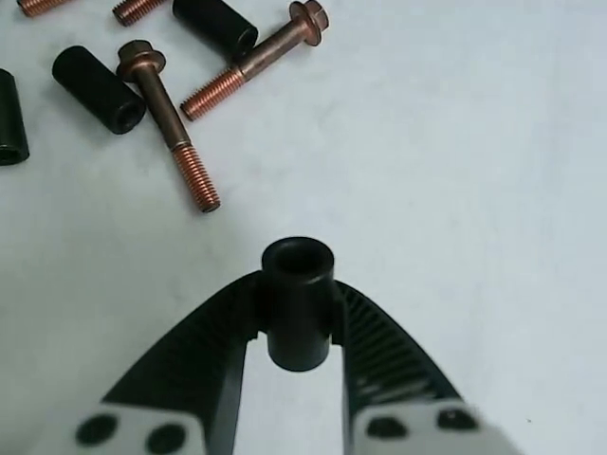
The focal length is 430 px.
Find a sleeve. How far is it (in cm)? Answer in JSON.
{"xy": [100, 89], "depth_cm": 16.4}
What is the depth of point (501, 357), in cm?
18.0
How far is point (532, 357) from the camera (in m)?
0.18
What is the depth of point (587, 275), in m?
0.19
